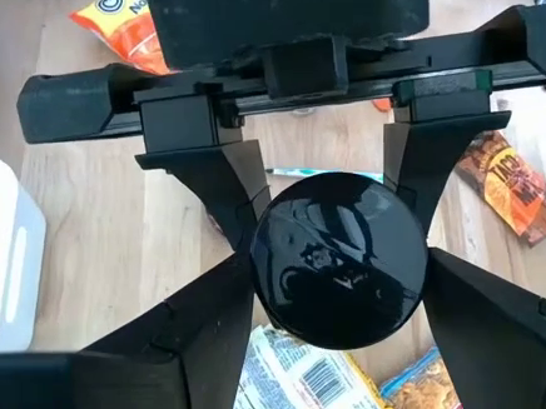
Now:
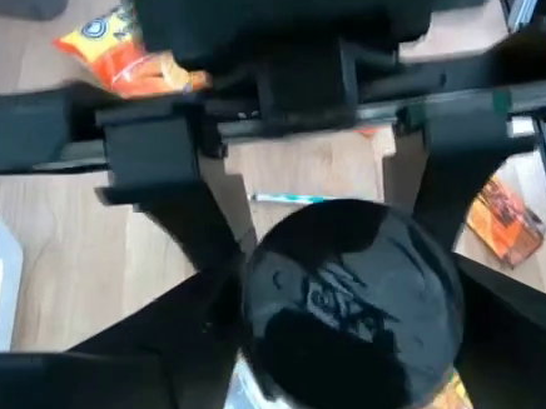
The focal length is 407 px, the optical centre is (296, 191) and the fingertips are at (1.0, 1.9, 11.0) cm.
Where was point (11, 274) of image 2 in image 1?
[34, 244]
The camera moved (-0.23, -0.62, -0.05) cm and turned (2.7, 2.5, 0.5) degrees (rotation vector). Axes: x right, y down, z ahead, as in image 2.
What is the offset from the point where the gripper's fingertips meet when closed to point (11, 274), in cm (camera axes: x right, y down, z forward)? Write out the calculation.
Same point in image 1: (34, 244)
Lens distortion: small
With the camera's turn undone = (34, 244) rotated by (-2.7, -2.5, -0.5) degrees = (7, 268)
Shift in y = 268 − 274 = -6 px, too small to triangulate
Estimated depth ≈ 27.3 cm
Right of the camera ≈ -19.3 cm
Down from the camera ≈ 5.6 cm
From the fingertips = (right, down, depth) − fingertips = (-19.3, 5.6, 27.3) − (1.0, 1.9, 11.0) = (-20.3, 3.7, 16.3) cm
Would the fingertips close on that exact spot? no
